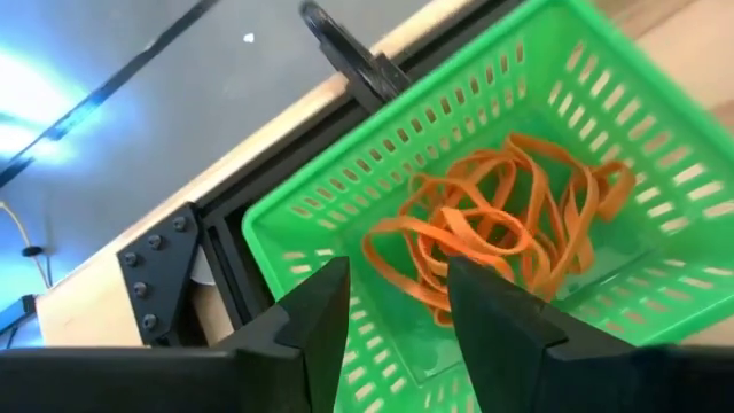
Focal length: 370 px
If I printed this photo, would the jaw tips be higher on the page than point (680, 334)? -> Yes.
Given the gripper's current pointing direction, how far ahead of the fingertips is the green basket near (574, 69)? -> 5.3 centimeters more.
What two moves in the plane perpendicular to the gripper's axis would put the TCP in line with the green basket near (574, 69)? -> It's 6.7 centimeters right and 5.8 centimeters up.
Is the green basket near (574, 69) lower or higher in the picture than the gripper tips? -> In the picture, the green basket near (574, 69) appears higher than the gripper tips.
